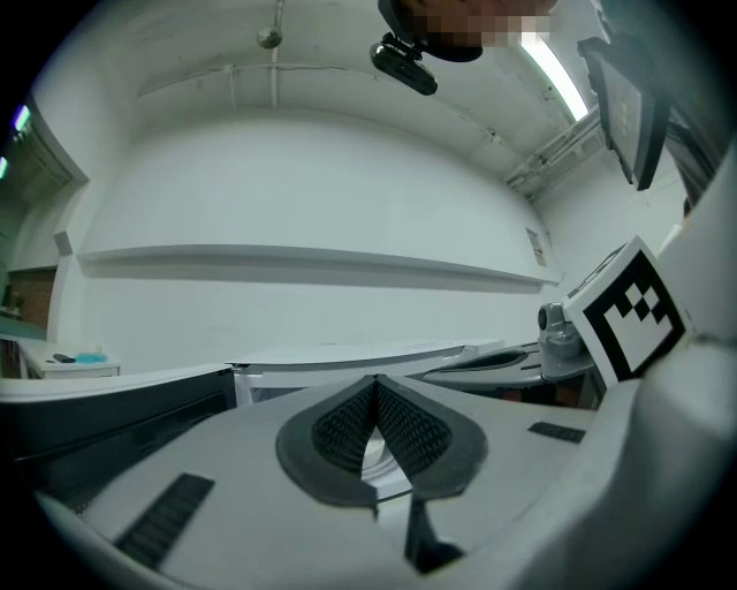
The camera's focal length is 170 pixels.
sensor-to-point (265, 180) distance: 82 centimetres
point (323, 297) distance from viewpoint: 90 centimetres
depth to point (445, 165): 138 centimetres
